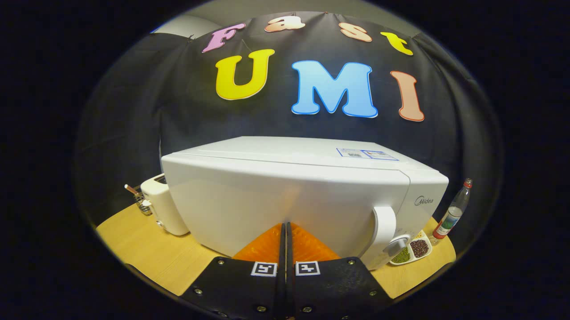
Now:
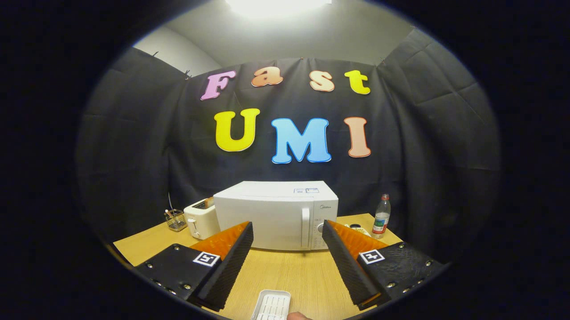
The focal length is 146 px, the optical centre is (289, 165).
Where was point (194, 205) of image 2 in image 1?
[156, 178]
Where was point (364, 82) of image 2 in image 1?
[404, 44]
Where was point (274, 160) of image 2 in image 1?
[294, 109]
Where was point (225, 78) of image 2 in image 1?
[232, 30]
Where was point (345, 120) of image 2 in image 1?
[392, 72]
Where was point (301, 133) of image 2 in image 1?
[333, 77]
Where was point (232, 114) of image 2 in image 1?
[238, 57]
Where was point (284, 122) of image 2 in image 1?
[310, 65]
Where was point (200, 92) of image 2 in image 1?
[202, 46]
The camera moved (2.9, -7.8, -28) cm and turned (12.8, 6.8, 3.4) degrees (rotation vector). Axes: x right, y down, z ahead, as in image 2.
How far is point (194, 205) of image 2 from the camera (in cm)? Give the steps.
Match in image 1: (156, 178)
Lens distortion: too large to triangulate
Depth ≈ 48.8 cm
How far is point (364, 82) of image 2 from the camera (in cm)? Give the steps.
Match in image 1: (404, 44)
Lens distortion: too large to triangulate
Depth ≈ 79.3 cm
